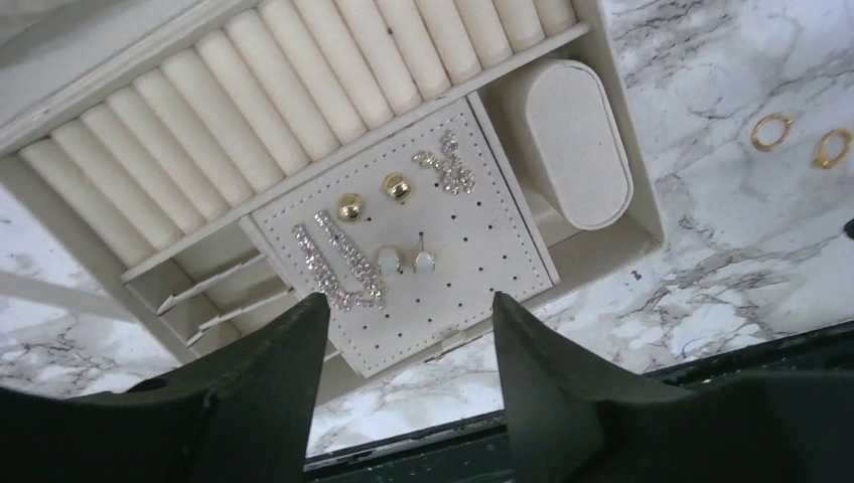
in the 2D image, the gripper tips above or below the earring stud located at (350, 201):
below
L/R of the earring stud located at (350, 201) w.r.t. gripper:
left
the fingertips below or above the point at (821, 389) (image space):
above
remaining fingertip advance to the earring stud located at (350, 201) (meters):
0.05
